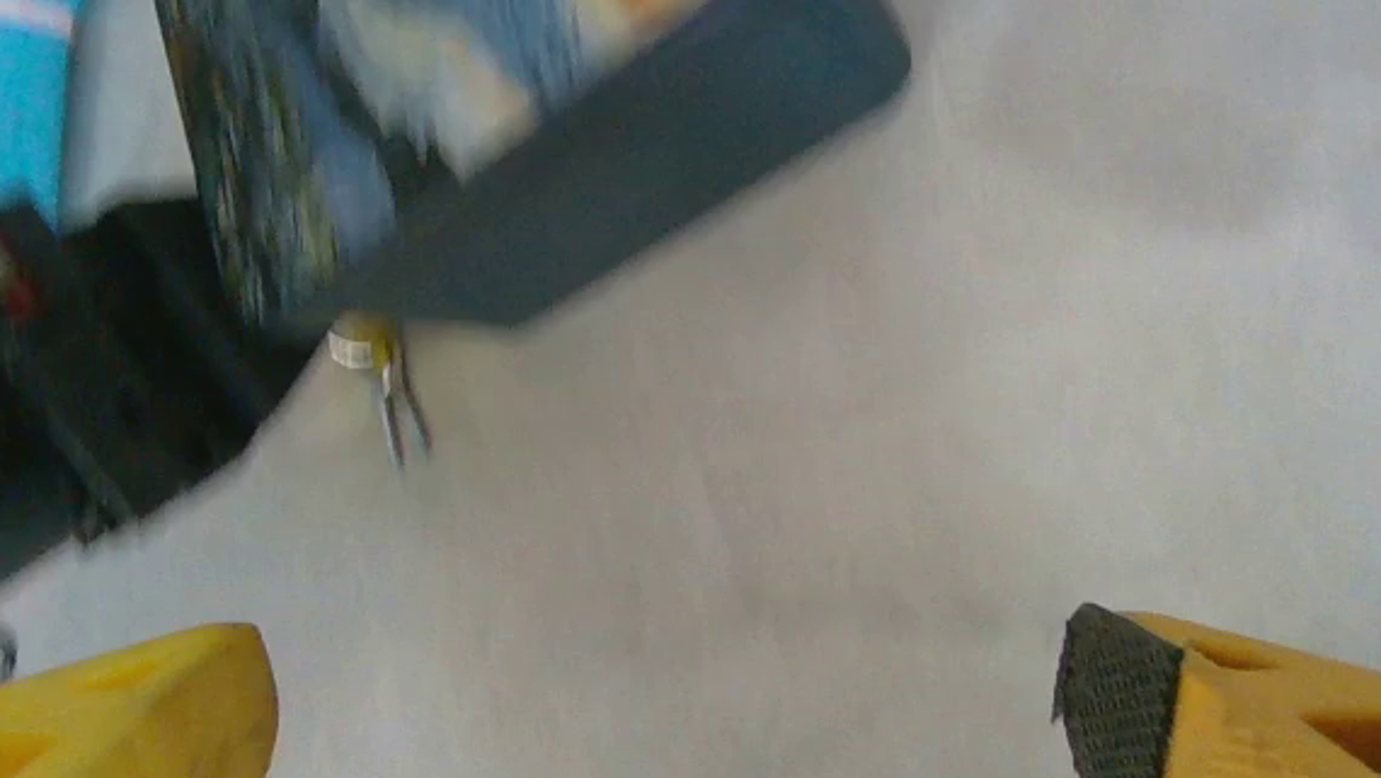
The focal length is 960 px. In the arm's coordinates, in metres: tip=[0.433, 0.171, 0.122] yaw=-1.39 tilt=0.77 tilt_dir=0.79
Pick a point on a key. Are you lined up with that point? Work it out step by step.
Key: pixel (393, 415)
Going straight down, the gripper lands at: (939, 562)
Offset right in the image ≈ -0.147 m
Offset up in the image ≈ 0.032 m
Image right, in the arm's axes = (cos(yaw), sin(yaw)) = (cos(-1.39), sin(-1.39)) = (0.180, -0.984)
Image up, in the arm's axes = (-sin(yaw), cos(yaw)) = (0.984, 0.180)
Move = offset right × image right + offset up × image up = -0.147 × (0.180, -0.984) + 0.032 × (0.984, 0.180) = (0.005, 0.150) m
New position = tip + move = (0.433, 0.171) + (0.005, 0.150) = (0.438, 0.321) m
Length of the move = √(0.005² + 0.150²) = 0.150 m
Lined up (within 0.02 m)? 0.150 ≥ 0.02, so no
